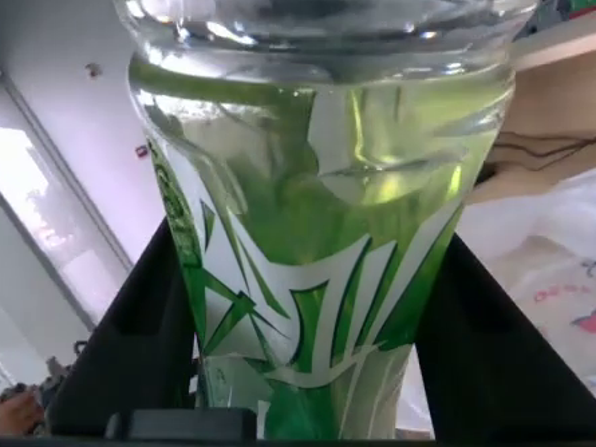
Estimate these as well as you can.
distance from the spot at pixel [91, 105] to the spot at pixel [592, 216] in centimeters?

320.8 cm

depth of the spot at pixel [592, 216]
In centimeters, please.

46.9 cm

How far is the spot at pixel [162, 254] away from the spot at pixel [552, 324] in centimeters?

40.6 cm

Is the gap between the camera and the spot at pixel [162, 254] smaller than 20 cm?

yes

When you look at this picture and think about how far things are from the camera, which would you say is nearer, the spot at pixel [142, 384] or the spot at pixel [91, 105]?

the spot at pixel [142, 384]

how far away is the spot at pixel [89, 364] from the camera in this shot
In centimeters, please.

7.3 cm

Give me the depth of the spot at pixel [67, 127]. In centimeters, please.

304.1 cm

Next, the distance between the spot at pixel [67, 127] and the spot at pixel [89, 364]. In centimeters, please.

346.4 cm

